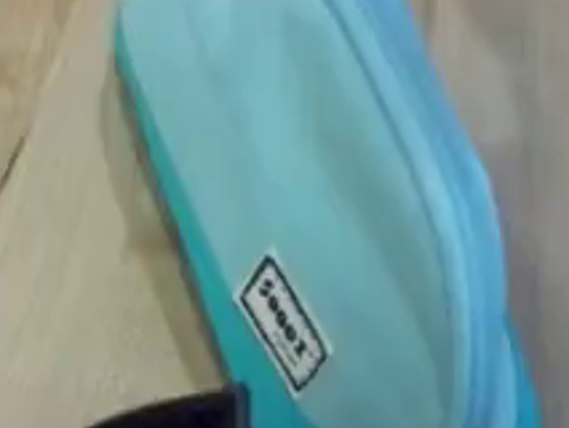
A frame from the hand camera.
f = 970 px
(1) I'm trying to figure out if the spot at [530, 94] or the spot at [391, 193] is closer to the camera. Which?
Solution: The spot at [391, 193]
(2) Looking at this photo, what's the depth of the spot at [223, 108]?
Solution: 0.249 m
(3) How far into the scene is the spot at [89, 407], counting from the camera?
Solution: 0.270 m
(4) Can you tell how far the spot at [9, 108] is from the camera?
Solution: 0.344 m
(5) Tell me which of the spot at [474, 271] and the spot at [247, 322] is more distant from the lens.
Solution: The spot at [247, 322]
